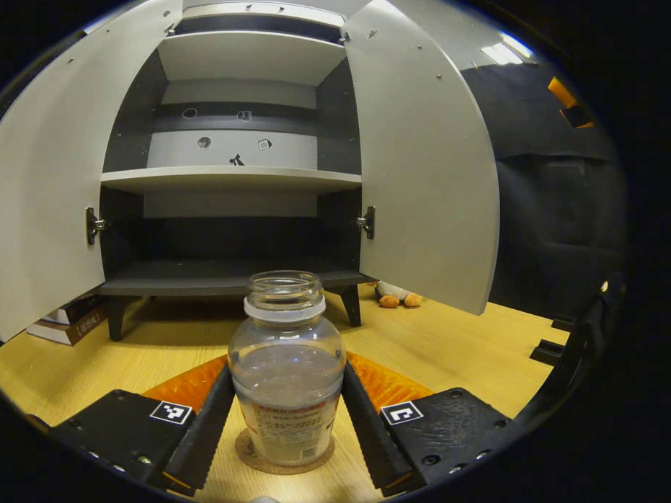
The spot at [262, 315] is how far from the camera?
approx. 95 millimeters
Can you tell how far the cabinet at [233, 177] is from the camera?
approx. 311 millimeters
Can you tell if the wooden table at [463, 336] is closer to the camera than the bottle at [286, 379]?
no
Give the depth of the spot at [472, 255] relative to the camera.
approx. 219 millimeters
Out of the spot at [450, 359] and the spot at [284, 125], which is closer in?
the spot at [450, 359]
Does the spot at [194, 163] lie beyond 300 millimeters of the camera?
yes
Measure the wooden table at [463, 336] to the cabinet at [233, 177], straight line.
approx. 522 millimeters
